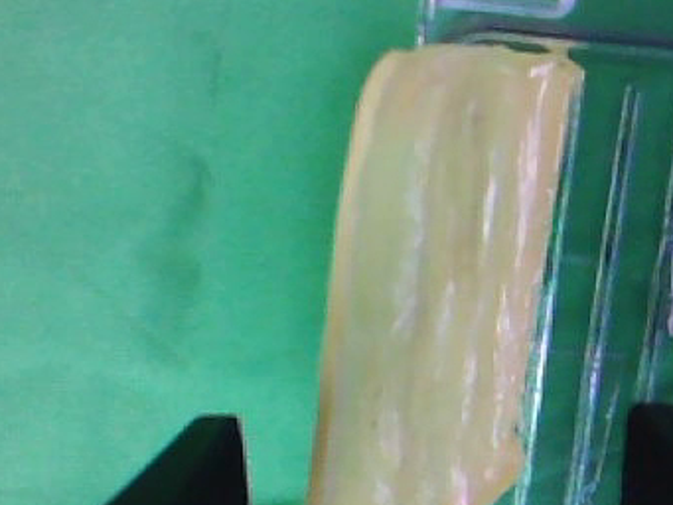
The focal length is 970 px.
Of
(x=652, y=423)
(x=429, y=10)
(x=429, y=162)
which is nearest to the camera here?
(x=652, y=423)

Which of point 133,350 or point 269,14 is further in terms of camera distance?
point 133,350

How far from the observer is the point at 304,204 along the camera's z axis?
0.20 m

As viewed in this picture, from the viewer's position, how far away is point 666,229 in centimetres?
18.6

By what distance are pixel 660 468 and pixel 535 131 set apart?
84 millimetres

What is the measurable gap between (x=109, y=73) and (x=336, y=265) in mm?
95

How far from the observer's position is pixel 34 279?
0.21m

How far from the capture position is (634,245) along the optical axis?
0.19 m

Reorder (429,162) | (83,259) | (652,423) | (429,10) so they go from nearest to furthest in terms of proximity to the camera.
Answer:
1. (652,423)
2. (429,162)
3. (429,10)
4. (83,259)

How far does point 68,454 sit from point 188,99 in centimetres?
8.2

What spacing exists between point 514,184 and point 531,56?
23 mm

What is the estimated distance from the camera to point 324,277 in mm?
199

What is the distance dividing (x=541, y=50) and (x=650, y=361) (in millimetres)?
67

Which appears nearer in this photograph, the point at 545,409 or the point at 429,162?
the point at 429,162

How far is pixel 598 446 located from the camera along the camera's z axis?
199 millimetres

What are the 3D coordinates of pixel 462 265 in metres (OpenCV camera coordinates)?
(0.020, 0.002, 0.153)

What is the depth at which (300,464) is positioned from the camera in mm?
211

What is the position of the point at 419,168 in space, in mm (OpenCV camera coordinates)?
(11, -11, 130)

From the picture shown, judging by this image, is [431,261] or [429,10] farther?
[429,10]

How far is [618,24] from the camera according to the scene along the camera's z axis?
0.18 metres

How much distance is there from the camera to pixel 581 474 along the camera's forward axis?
202 mm

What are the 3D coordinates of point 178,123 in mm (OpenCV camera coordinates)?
(-31, -26, 195)

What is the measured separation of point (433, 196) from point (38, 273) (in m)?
0.10
